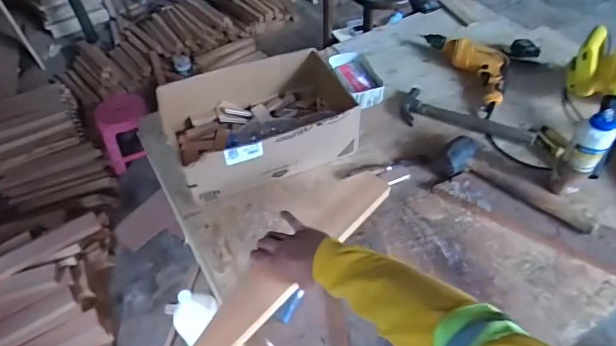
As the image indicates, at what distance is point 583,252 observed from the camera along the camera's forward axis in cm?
79.2

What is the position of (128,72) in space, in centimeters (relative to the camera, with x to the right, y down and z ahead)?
(-102.5, -57.1, 240.3)

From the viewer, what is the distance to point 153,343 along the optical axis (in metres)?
1.437

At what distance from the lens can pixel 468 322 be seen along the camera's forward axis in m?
0.355

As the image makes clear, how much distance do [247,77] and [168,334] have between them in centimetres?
94.4

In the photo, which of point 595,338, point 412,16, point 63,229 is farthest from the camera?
point 63,229

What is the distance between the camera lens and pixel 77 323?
1.484 meters

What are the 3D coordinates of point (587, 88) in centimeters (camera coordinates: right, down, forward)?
(64.4, -19.4, 97.3)

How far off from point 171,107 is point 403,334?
783mm

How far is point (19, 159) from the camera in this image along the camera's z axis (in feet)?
6.239

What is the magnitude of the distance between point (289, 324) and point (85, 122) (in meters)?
1.861

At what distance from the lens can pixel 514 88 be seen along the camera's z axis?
111.0 centimetres

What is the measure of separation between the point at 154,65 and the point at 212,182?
5.791 ft

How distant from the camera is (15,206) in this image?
1.813 m

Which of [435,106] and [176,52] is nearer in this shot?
[435,106]

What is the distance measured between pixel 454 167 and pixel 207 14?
2101 mm

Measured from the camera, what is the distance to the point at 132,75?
7.894 feet

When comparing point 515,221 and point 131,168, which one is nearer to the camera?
point 515,221

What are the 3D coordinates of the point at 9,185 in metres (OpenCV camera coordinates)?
(-1.344, 0.054, 1.903)

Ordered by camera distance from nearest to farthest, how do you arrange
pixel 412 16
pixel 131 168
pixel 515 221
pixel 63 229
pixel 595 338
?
1. pixel 515 221
2. pixel 412 16
3. pixel 595 338
4. pixel 63 229
5. pixel 131 168

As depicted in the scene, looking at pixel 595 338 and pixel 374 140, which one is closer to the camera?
pixel 374 140

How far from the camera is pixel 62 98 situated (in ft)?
6.757

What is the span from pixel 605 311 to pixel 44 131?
7.047ft
